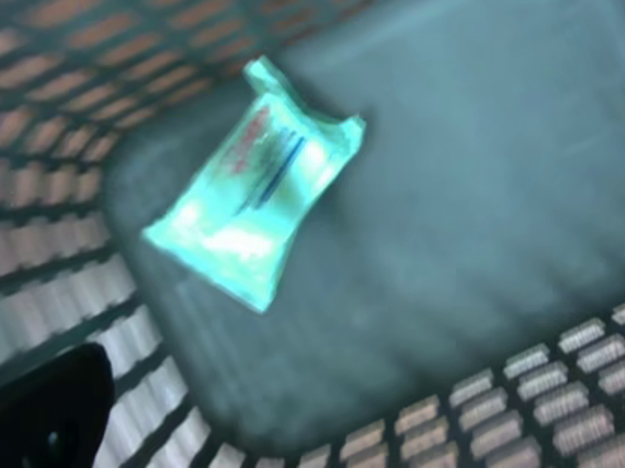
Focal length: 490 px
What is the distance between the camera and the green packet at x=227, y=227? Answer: 29.1 centimeters.
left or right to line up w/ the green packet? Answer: Left.
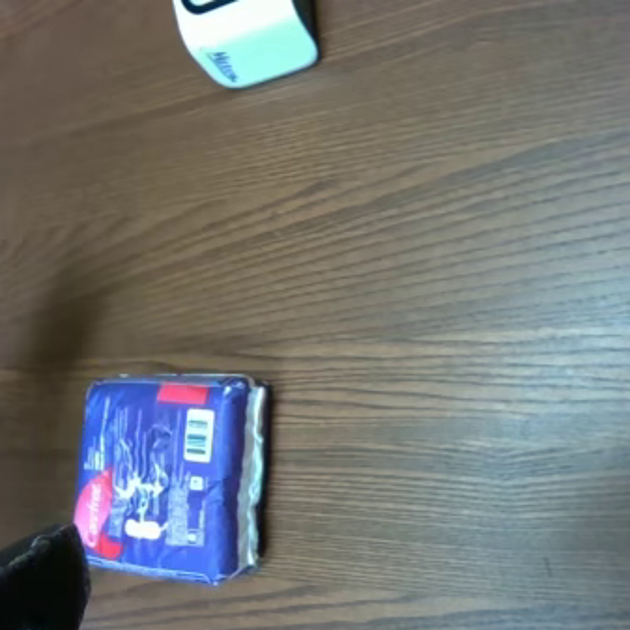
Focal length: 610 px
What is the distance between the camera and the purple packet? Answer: 39.7 centimeters.
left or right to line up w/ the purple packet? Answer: Left.
